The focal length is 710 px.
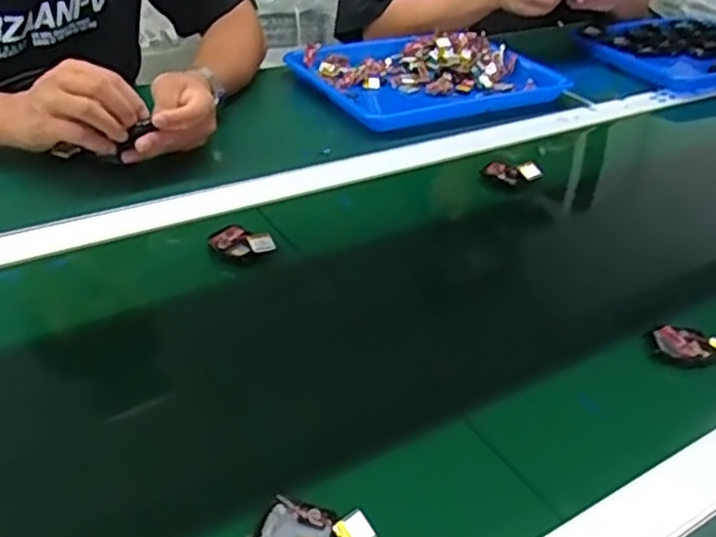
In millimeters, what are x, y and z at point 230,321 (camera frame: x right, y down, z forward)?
(-165, 68, 914)

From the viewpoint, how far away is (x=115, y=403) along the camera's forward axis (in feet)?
2.929

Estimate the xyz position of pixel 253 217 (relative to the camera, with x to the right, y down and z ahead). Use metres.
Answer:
(-0.098, -0.047, 0.659)

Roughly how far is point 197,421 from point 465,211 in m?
0.647

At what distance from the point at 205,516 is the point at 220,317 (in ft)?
0.829

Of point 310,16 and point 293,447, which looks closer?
point 293,447

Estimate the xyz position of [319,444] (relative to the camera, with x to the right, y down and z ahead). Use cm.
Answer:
(-5.0, 22.8, 91.2)

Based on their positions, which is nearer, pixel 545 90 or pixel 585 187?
pixel 545 90

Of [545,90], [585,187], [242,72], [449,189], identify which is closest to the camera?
[242,72]

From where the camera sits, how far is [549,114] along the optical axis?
0.910m

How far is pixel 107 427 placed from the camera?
0.888 m

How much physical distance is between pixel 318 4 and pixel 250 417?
1.794 meters

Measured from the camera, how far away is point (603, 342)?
2.026 metres

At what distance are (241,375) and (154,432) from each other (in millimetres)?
131

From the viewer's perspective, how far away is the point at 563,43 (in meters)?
1.146

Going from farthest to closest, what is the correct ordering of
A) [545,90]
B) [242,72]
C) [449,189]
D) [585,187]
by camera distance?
[585,187] > [449,189] > [545,90] > [242,72]

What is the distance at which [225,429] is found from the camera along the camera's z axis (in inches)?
35.91

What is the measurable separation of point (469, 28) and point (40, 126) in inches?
27.17

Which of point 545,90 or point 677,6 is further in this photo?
point 677,6

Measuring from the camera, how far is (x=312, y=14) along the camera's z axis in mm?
2368

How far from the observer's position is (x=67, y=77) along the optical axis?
2.036ft

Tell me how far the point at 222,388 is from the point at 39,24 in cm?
50.3

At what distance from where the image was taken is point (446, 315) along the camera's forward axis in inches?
92.83
